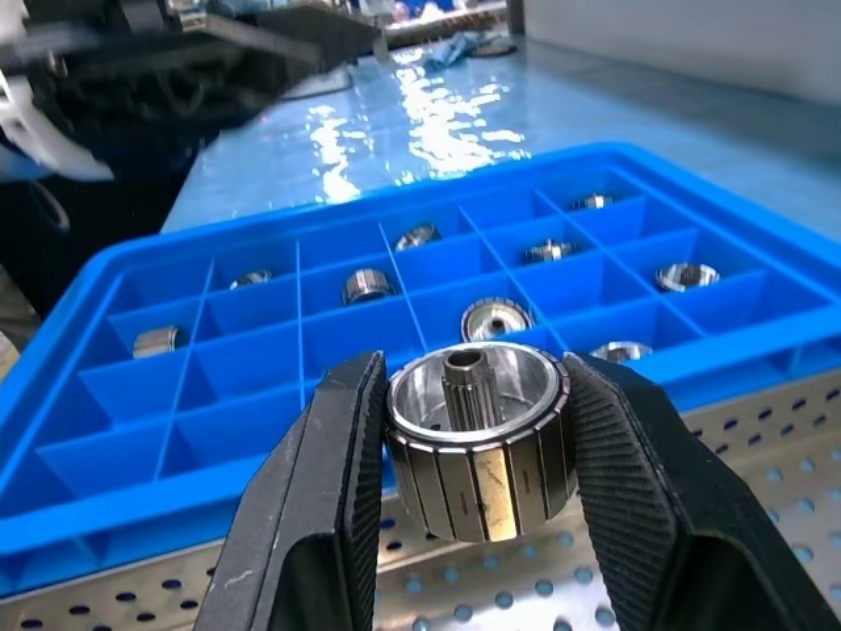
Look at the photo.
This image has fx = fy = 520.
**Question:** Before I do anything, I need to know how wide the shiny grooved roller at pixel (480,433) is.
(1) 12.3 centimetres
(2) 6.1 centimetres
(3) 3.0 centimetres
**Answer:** (3)

